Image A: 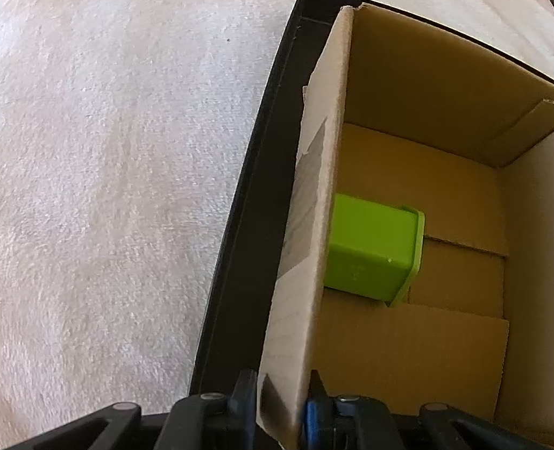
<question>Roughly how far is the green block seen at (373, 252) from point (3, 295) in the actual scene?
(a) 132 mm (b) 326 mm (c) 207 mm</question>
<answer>c</answer>
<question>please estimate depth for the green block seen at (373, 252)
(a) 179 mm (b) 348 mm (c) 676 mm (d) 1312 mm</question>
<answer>a</answer>
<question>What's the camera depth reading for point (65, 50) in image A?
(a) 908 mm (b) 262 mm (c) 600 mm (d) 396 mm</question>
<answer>b</answer>
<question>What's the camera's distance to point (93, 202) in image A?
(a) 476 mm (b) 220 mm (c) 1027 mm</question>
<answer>b</answer>
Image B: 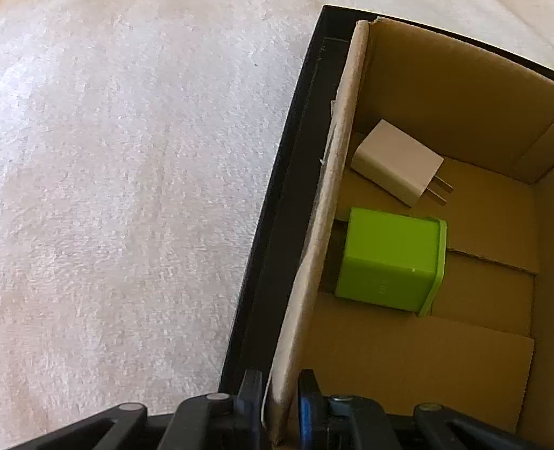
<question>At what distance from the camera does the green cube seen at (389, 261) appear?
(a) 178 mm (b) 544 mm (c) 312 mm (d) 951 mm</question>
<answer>a</answer>
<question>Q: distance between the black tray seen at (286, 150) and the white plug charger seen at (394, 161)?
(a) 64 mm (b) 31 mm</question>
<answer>a</answer>
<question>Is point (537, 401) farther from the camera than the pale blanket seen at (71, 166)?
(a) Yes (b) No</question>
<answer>b</answer>
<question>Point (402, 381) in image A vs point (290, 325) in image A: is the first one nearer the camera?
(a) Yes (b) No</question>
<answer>b</answer>
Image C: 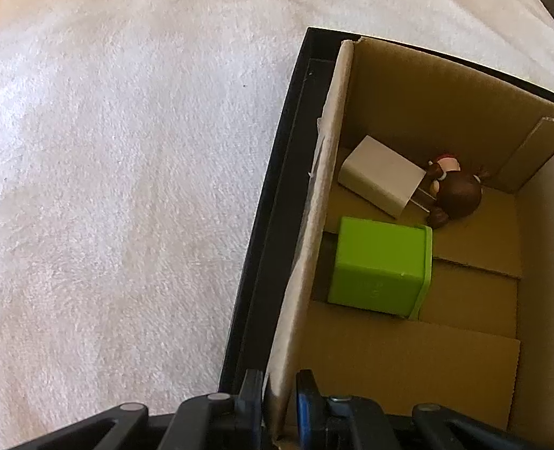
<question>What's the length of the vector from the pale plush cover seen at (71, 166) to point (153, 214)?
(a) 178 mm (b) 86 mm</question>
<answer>b</answer>
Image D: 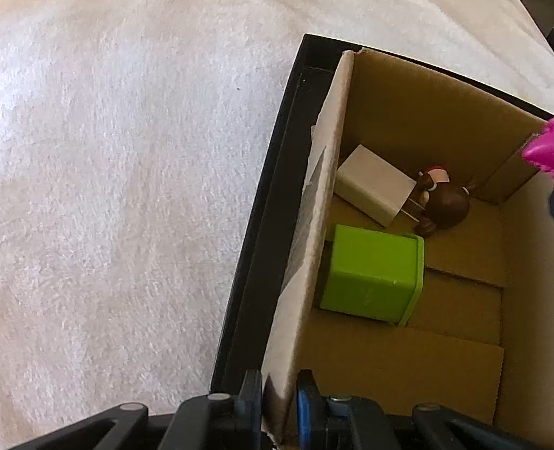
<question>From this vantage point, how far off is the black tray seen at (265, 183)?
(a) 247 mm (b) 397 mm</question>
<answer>a</answer>
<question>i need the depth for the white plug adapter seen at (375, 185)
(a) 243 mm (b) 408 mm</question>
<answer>a</answer>
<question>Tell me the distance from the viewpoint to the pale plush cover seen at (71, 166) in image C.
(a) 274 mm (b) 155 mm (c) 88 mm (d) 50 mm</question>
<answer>a</answer>
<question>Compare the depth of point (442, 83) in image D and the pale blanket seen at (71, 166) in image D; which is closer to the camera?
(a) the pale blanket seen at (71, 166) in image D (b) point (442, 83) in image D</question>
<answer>b</answer>
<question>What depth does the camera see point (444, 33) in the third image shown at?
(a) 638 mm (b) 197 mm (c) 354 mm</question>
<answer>c</answer>
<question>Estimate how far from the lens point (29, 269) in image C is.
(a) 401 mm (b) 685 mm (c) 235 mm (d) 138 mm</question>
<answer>c</answer>
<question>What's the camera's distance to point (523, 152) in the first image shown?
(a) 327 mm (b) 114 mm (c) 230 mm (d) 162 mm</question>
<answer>c</answer>
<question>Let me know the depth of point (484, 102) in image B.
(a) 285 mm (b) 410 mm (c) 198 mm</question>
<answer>c</answer>
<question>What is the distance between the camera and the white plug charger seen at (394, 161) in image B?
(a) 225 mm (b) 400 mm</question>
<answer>a</answer>
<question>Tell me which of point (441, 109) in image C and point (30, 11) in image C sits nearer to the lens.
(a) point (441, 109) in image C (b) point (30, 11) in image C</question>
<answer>a</answer>
